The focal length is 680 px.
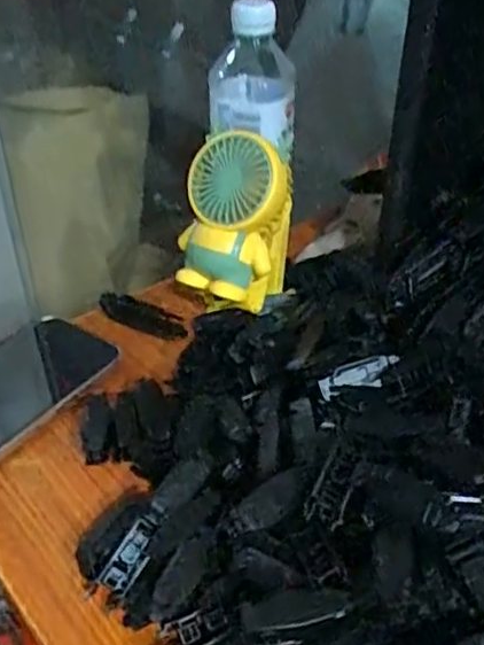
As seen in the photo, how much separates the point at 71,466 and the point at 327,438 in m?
0.16

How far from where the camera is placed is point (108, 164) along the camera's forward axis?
827 millimetres

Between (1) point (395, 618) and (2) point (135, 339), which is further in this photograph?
(2) point (135, 339)

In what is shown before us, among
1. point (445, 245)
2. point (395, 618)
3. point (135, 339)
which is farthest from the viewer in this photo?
point (135, 339)

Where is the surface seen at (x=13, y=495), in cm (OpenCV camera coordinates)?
(-13.5, 10.2, 40.1)

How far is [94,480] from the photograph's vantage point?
1.333 ft

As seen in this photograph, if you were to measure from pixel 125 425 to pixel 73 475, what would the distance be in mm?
44

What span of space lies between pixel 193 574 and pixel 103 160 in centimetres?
60.2

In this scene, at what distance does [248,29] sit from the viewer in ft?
1.63

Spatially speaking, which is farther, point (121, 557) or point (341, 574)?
point (121, 557)

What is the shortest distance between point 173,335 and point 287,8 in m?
0.78

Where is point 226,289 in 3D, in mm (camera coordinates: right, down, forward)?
(-11, -22, 460)

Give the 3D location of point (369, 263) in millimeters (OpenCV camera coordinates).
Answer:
(89, -41, 472)

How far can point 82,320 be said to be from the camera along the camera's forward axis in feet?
1.72

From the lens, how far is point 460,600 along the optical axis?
292 millimetres

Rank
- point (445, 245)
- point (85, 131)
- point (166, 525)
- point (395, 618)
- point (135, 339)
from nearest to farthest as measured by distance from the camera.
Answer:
1. point (395, 618)
2. point (166, 525)
3. point (445, 245)
4. point (135, 339)
5. point (85, 131)

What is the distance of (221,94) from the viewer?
0.54 metres

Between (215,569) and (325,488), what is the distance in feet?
0.21

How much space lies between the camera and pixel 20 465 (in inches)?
16.51

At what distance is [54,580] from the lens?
35.1cm

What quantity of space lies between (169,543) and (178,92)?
68.5cm

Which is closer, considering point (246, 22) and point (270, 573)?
point (270, 573)

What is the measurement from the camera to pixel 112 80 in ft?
2.77
